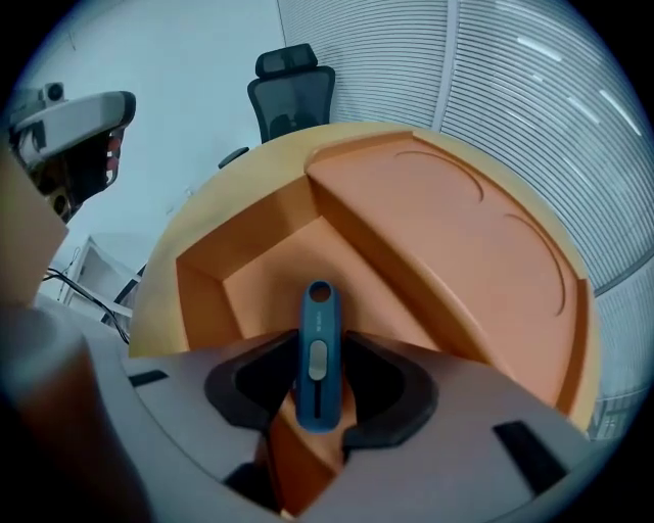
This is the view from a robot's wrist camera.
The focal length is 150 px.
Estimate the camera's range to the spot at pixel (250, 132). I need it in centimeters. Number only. 104.0
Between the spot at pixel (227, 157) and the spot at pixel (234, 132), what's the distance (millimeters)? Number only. 712
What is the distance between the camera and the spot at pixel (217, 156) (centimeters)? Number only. 103.8
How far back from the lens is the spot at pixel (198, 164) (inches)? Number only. 39.0
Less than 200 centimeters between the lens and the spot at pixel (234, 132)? yes
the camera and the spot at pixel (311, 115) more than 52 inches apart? no
